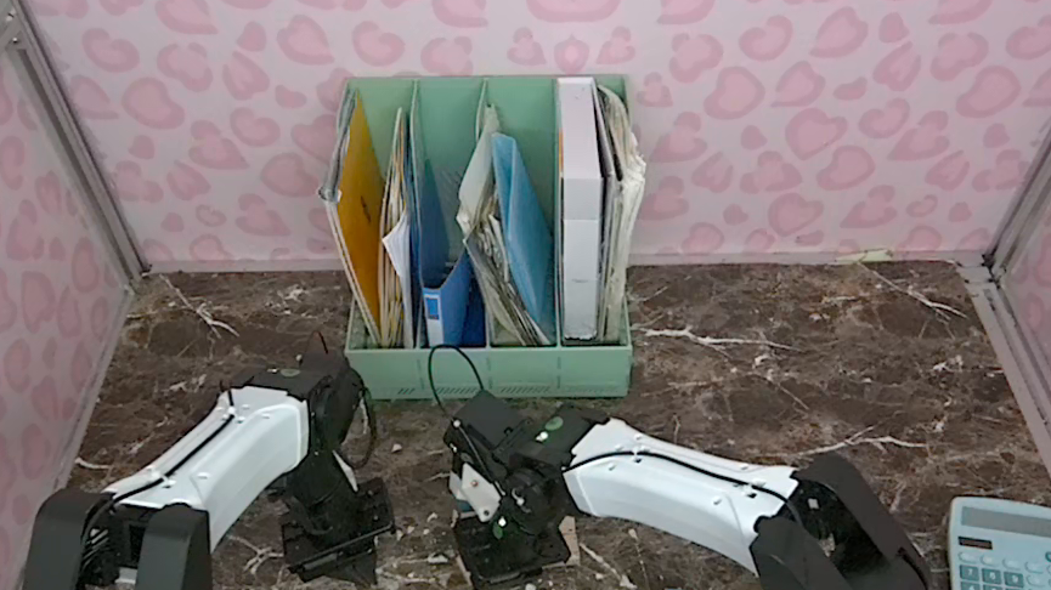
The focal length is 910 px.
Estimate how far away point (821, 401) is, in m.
1.09
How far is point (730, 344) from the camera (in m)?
1.15
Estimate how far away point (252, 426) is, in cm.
62.9
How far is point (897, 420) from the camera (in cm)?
107.2
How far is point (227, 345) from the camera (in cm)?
115.7
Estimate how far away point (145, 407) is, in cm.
109.8
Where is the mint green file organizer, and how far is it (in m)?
(489, 219), 0.959 m
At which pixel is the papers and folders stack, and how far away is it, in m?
(459, 231), 0.960 m
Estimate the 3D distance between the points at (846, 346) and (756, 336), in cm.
11.1
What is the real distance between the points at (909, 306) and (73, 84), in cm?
106.8
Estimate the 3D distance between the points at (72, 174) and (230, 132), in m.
0.20
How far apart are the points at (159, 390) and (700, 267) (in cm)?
71.4
